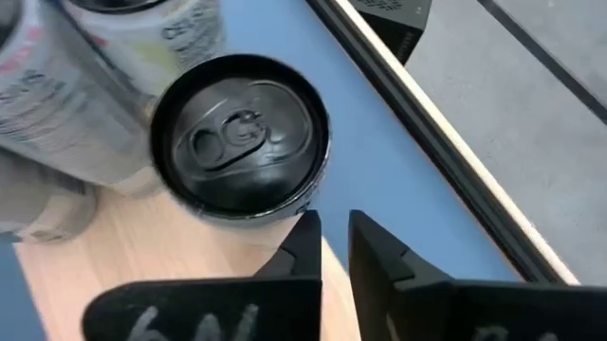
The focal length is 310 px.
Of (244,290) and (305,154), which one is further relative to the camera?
(305,154)

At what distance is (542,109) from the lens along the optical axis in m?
1.322

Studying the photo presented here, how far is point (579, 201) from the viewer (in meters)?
1.189

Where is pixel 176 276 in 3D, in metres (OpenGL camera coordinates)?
(-0.096, -0.076, -0.225)

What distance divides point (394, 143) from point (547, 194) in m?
1.231

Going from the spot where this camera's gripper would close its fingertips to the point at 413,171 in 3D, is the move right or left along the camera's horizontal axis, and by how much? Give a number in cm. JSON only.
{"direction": "right", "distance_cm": 9.4}

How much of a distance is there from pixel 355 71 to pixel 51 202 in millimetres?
290

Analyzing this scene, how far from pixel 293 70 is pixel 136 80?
0.281 ft

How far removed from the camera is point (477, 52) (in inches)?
55.54

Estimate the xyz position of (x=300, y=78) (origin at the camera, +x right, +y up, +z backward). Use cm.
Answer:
(-0.2, 3.2, -10.5)

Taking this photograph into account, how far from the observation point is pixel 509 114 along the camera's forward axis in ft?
4.290

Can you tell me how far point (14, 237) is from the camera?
19.1 cm

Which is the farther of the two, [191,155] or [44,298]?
[44,298]

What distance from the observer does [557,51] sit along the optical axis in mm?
1434

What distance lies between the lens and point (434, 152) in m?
0.304

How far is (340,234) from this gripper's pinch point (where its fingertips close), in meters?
0.178

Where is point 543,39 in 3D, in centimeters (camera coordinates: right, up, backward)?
(113.0, 64.0, -145.5)

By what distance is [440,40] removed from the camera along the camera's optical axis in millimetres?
1424

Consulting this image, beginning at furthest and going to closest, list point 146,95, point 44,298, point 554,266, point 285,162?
point 554,266
point 44,298
point 146,95
point 285,162

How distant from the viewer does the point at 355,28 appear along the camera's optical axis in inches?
13.39

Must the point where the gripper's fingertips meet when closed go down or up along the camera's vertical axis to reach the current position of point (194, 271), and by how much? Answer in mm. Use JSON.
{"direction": "down", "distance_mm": 54}

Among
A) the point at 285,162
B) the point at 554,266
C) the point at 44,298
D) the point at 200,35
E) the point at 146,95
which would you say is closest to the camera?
the point at 285,162

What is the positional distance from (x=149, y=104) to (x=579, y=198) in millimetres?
1548

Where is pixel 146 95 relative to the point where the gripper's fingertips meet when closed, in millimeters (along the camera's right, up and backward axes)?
(-93, 58, -47)

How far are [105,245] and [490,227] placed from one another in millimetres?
325

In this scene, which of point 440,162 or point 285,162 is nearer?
point 285,162

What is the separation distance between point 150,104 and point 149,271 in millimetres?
127
